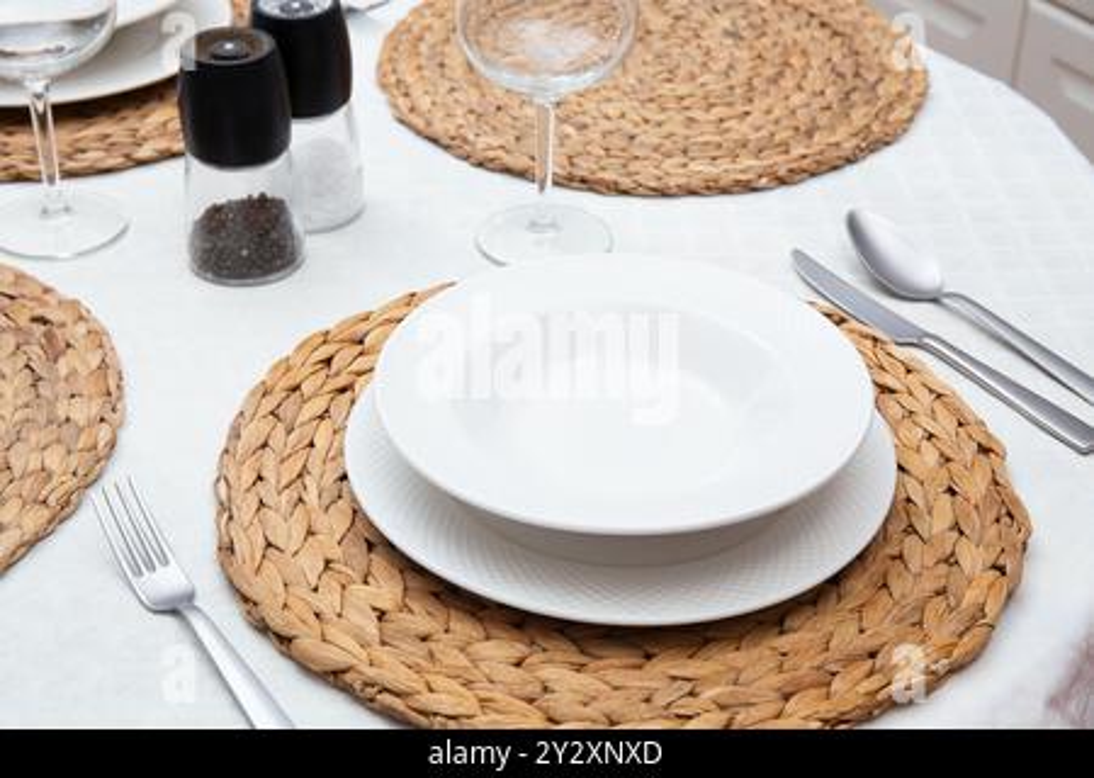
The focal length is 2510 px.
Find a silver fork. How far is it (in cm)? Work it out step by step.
Pixel: (176, 594)
Opposite edges: (100, 492), (275, 728)
Apparent size = sqrt((275 - 100)^2 + (728 - 492)^2) = 294 px
Actual size ≈ 13.7 cm
Distance from the camera = focal length * actual size / apparent size = 2510 * 13.7 / 294 = 117.0 cm
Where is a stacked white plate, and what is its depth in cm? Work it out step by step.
Pixel: (623, 441)
Opposite edges: (351, 426), (895, 465)
Apparent size = sqrt((895 - 351)^2 + (465 - 426)^2) = 545 px
Actual size ≈ 26.3 cm
Distance from the camera = focal length * actual size / apparent size = 2510 * 26.3 / 545 = 121.1 cm
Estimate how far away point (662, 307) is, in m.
1.296
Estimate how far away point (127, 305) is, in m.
1.380
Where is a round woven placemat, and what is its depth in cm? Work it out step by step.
Pixel: (589, 664)
Opposite edges: (224, 555), (1005, 599)
Apparent size = sqrt((1005 - 224)^2 + (599 - 555)^2) = 782 px
Actual size ≈ 35.6 cm
Distance from the camera = focal length * actual size / apparent size = 2510 * 35.6 / 782 = 114.3 cm
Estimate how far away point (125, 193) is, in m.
1.493
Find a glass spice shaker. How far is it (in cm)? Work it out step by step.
Pixel: (239, 159)
Opposite edges: (227, 27), (249, 285)
Apparent size = sqrt((249 - 227)^2 + (285 - 27)^2) = 259 px
Actual size ≈ 14.2 cm
Distance from the camera = focal length * actual size / apparent size = 2510 * 14.2 / 259 = 137.6 cm
